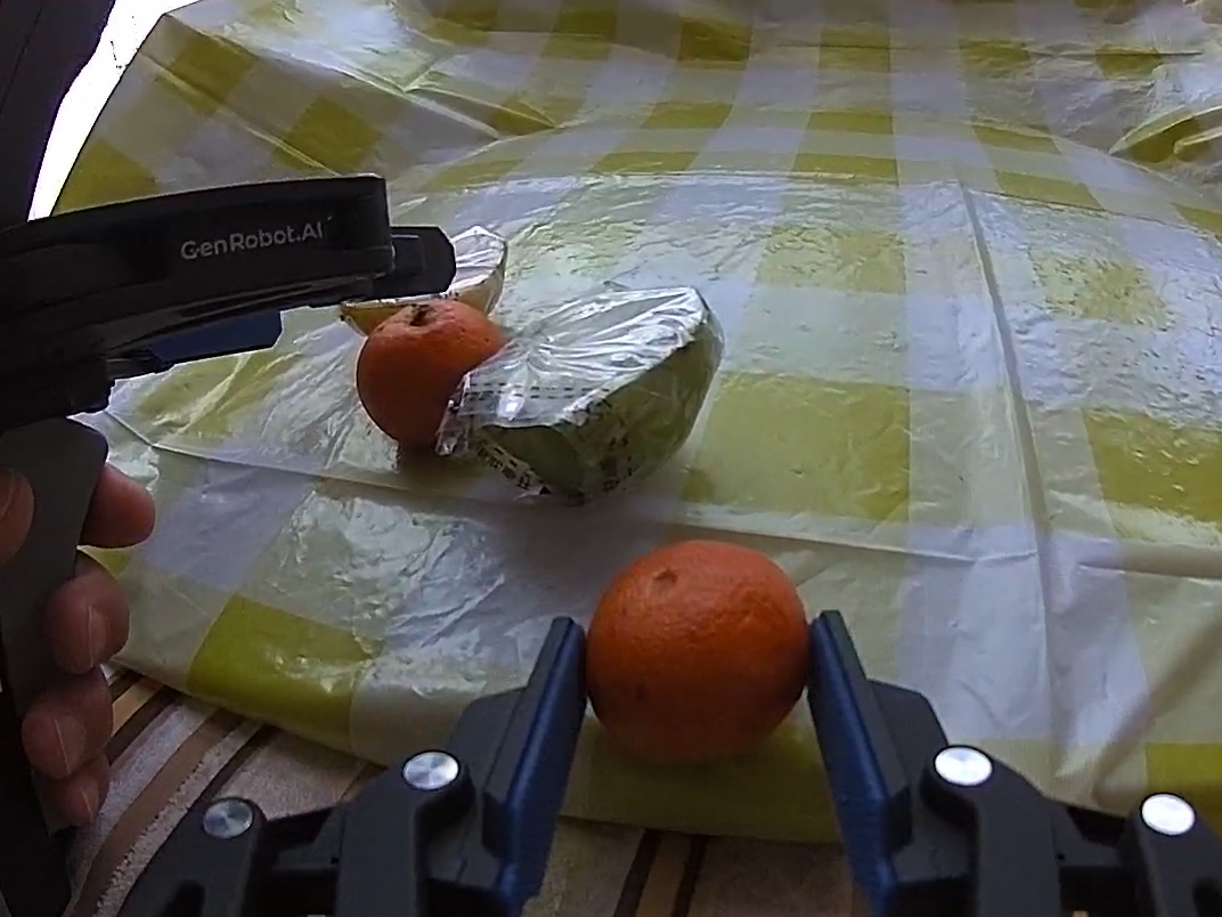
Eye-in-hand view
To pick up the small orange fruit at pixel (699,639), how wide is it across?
approx. 3.5 centimeters

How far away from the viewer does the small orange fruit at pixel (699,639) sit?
approx. 10.1 centimeters

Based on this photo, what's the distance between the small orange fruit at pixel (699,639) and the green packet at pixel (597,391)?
approx. 6.1 centimeters

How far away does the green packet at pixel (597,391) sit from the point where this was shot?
approx. 14.2 centimeters

